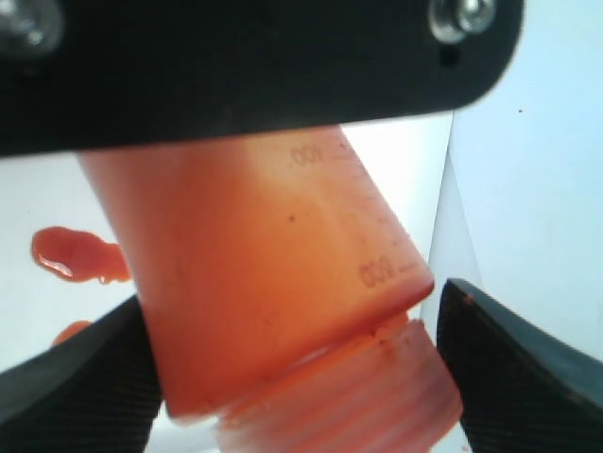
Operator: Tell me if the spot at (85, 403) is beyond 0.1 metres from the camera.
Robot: Nope.
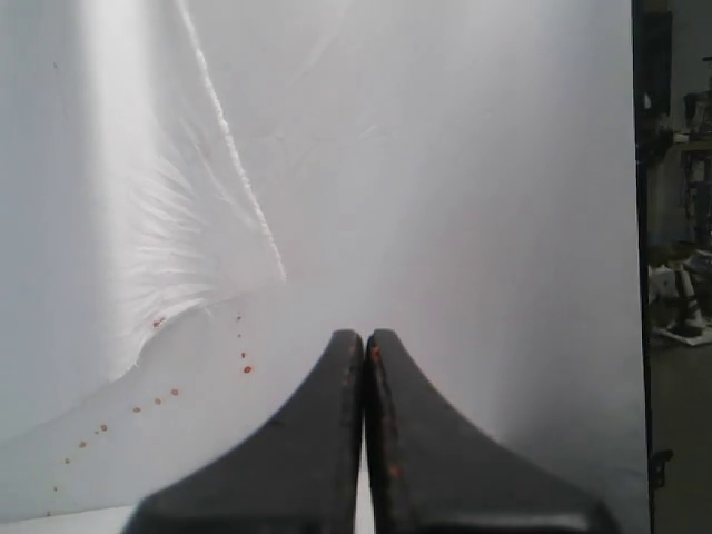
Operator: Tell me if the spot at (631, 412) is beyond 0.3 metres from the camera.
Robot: Yep.
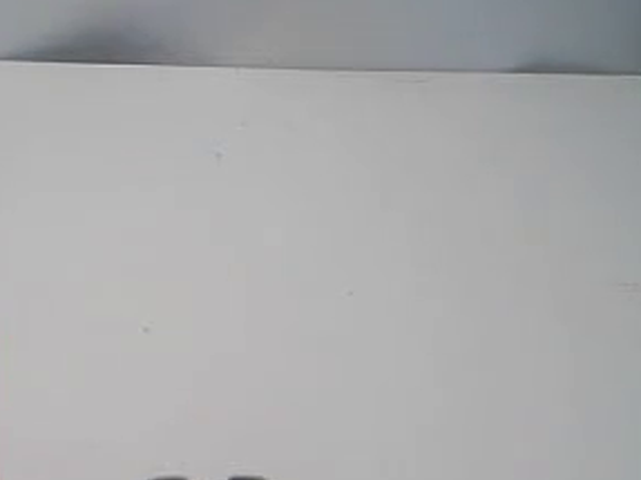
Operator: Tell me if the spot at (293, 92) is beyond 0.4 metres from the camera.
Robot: Yep.
